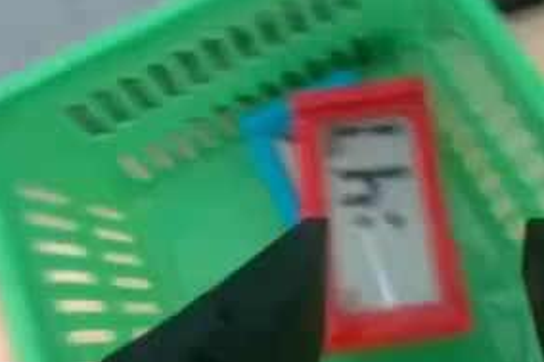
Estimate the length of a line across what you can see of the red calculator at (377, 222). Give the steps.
Actual size ≈ 6.2 cm
Opposite edges: (353, 86), (400, 346)
Apparent size = √((400 - 353)² + (346 - 86)²) = 264 px
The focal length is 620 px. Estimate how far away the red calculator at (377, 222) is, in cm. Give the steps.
Depth = focal length × actual size / apparent size = 620 × 6.2 / 264 = 14.6 cm
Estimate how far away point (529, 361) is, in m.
0.16
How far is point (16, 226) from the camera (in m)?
0.13
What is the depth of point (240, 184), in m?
0.18
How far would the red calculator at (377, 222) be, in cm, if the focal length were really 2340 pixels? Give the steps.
Depth = focal length × actual size / apparent size = 2340 × 6.2 / 264 = 55.0 cm
